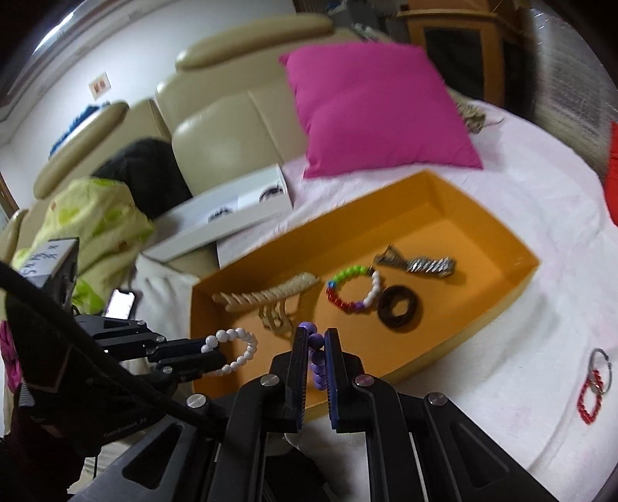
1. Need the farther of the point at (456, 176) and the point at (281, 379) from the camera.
point at (456, 176)
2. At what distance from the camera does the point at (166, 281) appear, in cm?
36.8
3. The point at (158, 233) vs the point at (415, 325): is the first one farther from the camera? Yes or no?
yes
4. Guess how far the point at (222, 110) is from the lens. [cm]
45.3
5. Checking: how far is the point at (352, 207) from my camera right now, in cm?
28.8
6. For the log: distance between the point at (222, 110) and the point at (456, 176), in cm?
54.7
